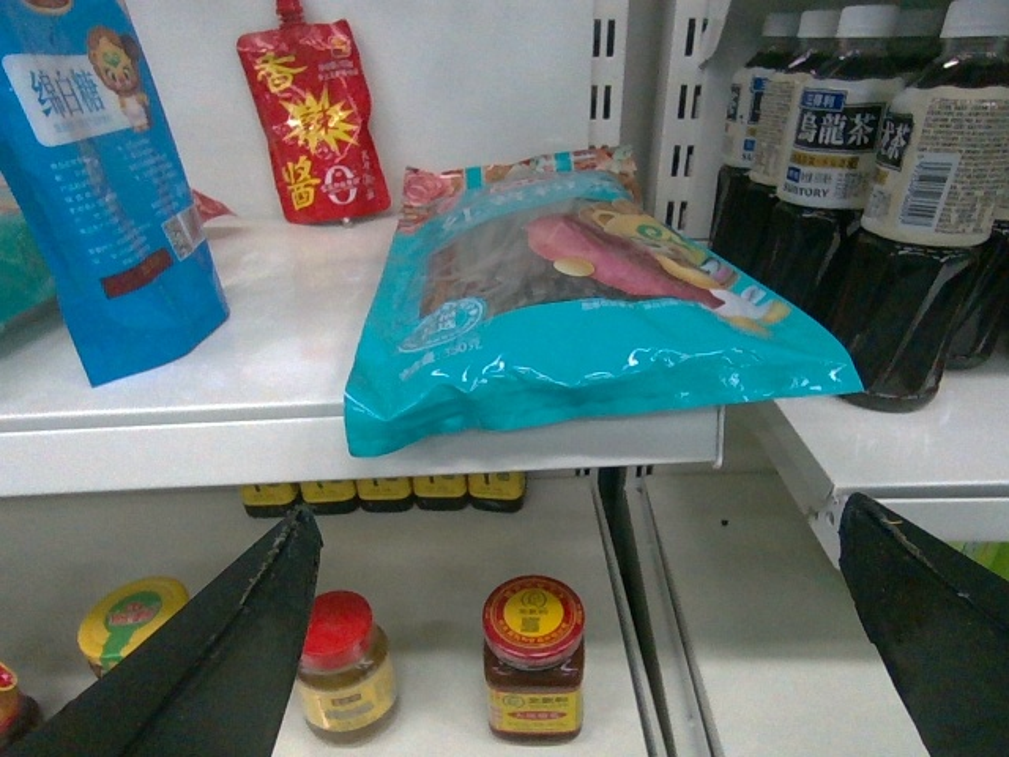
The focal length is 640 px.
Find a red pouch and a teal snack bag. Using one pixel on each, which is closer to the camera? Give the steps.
Red pouch: pixel (303, 67), depth ~ 50.3 cm
Teal snack bag: pixel (89, 158), depth ~ 27.4 cm
Compare the depths: 27.4 < 50.3
Closer to the camera: teal snack bag
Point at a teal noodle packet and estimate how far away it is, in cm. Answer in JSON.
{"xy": [538, 303], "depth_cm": 27.7}
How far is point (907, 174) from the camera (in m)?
0.32
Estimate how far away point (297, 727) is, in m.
0.47
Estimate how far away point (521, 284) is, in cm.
29.8
